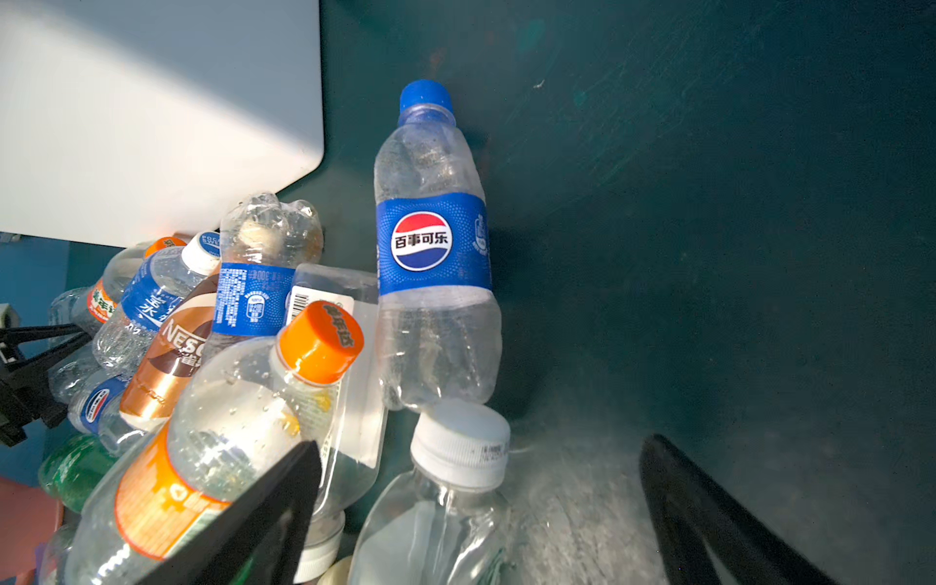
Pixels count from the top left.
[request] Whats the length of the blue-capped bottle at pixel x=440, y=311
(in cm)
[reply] 14.8 cm
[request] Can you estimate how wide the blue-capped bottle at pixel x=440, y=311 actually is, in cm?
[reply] 5.0 cm
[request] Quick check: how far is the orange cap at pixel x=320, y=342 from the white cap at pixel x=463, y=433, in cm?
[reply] 6.5 cm
